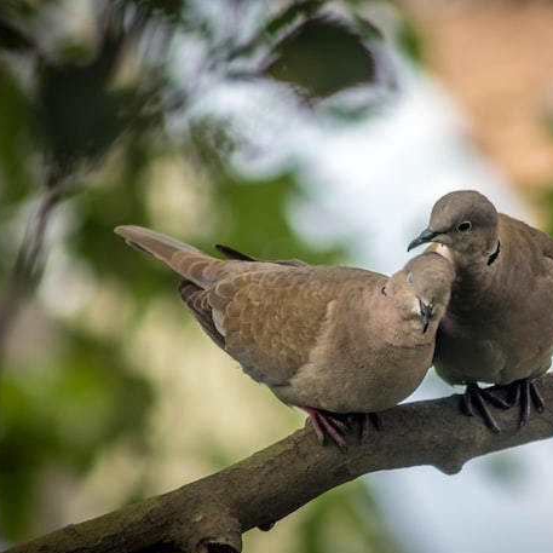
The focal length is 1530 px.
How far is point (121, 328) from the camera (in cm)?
143.0
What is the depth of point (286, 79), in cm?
72.6
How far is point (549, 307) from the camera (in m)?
1.093
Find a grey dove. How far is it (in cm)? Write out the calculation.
Location: (314, 326)
Endpoints: (115, 231), (430, 359)
Size in the image = sqrt((430 - 115)**2 + (359 - 231)**2) = 340 px
True size ~ 22.5 cm
Depth = focal length * true size / size in the image = 1530 * 22.5 / 340 = 101.2 cm
